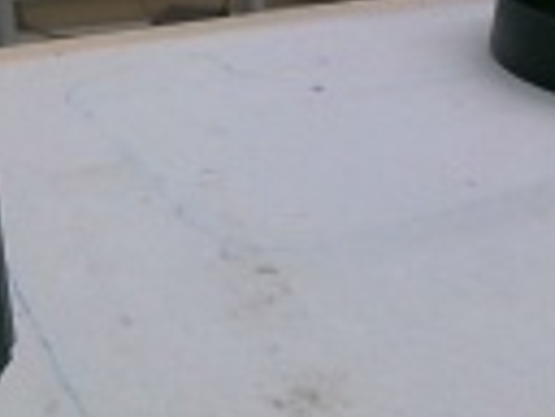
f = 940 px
Which object has the greater depth, point <375, 406> or point <409, 262>? point <409, 262>
Camera-to-point <127, 67> range? Give it in inches. Number only. 16.2
From this vantage point, how far off is point <396, 354>? Give it in inches. Number only. 8.9
does point <210, 119> sit closer to the lens than point <301, 288> does
Answer yes or no. no
I'd like the distance from the camera to point <366, 267>. Give it in inches. Number only. 10.3
So how far is point <396, 354> from point <210, 119>? Give it in inches. Number only. 6.2
need distance point <301, 288> to point <375, 406>
Give it in inches. Number only. 2.0
